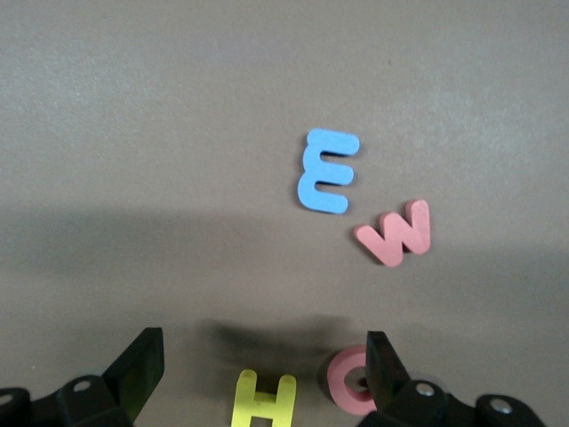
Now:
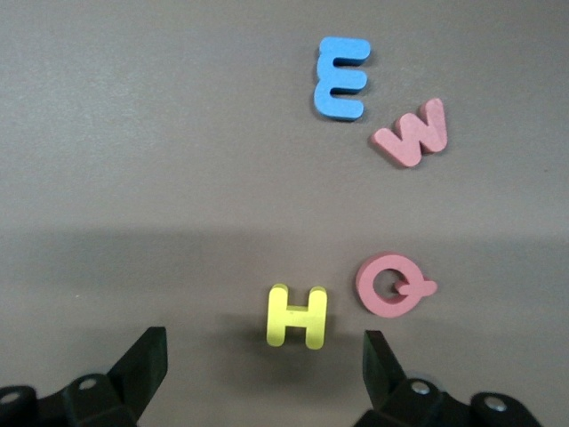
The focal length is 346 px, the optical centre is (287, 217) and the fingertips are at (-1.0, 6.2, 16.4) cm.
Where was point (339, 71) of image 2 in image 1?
[325, 164]
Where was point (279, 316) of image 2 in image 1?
[245, 406]
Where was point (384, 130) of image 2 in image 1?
[367, 227]
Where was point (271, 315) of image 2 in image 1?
[237, 404]
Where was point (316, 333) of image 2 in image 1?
[283, 425]
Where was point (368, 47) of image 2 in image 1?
[357, 143]
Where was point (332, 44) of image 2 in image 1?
[321, 136]
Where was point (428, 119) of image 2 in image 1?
[412, 221]
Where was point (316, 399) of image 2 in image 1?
out of view
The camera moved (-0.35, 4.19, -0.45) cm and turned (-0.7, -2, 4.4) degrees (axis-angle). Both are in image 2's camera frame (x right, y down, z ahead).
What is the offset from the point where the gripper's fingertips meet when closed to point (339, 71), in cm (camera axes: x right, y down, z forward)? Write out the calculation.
Match in image 1: (325, 164)
Lens distortion: small
Without the rotation = (325, 164) rotated by (0.7, 2, -4.4) degrees = (333, 156)
Disparity in y = 156 - 71 = 85 px
Pixels from centre = 156 - 217 = -61 px
Depth = (focal length × move down - pixels from centre × move ahead) / disparity = (346 × 4.19 - (-61) × (-0.45)) / 85 = (1449.74 - 27.45) / 85 = 1422.29 / 85 = 16.7 cm
Right of the camera = (x - centre x) × depth / focal length = (339 - 287) × 16.7 / 346 = 2.5 cm
Down from the camera = (y - centre y) × depth / focal length = (71 - 217) × 16.7 / 346 = -7.0 cm
Offset = (right, down, depth) - fingertips = (2.5, -7.0, 16.7) - (-1.0, 6.2, 16.4) = (3.5, -13.2, 0.3) cm
Between the fingers? no
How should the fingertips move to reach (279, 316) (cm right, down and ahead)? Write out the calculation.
Match in image 1: (245, 406)
Lens distortion: small
Without the rotation = (245, 406) rotated by (0.7, 2, -4.4) degrees = (272, 402)
Disparity in y = 402 - 316 = 86 px
Pixels from centre = 402 - 217 = 185 px
Depth = (focal length × move down - pixels from centre × move ahead) / disparity = (346 × 4.19 - 185 × (-0.45)) / 86 = (1449.74 - (-83.25)) / 86 = 1532.99 / 86 = 17.8 cm
Right of the camera = (x - centre x) × depth / focal length = (279 - 287) × 17.8 / 346 = -0.4 cm
Down from the camera = (y - centre y) × depth / focal length = (316 - 217) × 17.8 / 346 = 5.1 cm
Offset = (right, down, depth) - fingertips = (-0.4, 5.1, 17.8) - (-1.0, 6.2, 16.4) = (0.6, -1.1, 1.4) cm
Between the fingers? maybe
